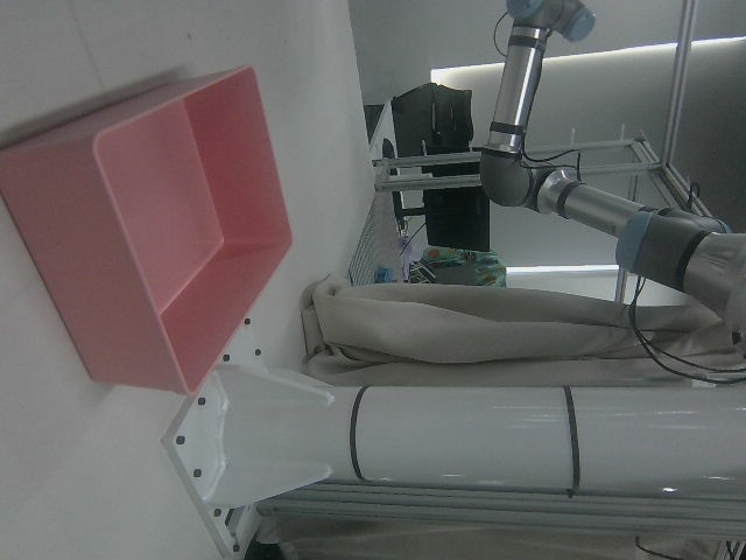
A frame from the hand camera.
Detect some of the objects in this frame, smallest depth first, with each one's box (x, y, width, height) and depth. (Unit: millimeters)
pink plastic box: [0, 68, 291, 326]; 604 mm
beige cloth: [303, 276, 437, 110]; 1021 mm

